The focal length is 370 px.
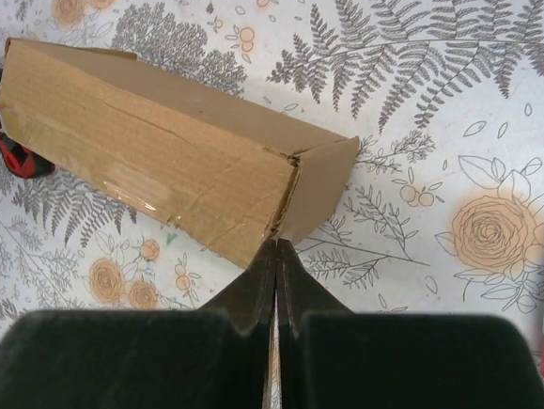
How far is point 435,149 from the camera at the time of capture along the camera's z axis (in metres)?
0.21

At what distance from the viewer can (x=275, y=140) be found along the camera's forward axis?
0.500 ft

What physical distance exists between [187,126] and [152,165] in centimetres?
2.5

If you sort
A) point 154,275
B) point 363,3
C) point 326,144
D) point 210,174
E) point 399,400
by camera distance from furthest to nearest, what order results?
1. point 154,275
2. point 363,3
3. point 326,144
4. point 210,174
5. point 399,400

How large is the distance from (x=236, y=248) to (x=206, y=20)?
0.19 m

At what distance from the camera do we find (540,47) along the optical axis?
183 mm

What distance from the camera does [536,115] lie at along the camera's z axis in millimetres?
186

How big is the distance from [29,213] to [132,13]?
208 mm

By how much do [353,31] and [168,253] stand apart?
0.20m

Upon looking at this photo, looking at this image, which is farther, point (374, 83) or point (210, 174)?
point (374, 83)

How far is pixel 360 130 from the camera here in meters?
0.22

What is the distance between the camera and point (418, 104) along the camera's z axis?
0.21m

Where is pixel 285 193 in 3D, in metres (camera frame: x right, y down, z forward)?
(0.005, -0.004, 0.139)

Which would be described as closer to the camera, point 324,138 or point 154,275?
point 324,138

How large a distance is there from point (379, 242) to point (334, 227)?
0.03m

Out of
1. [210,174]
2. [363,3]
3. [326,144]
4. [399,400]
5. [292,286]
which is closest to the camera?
[399,400]

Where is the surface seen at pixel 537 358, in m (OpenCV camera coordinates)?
(0.142, 0.082, 0.192)

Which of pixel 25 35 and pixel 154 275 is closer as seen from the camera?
pixel 154 275

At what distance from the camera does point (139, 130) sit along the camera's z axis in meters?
0.16

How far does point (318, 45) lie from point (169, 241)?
0.18m

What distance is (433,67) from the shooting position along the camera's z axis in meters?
0.20

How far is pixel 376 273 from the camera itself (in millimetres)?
224

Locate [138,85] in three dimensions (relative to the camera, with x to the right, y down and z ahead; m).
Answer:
(-0.066, -0.059, 0.182)
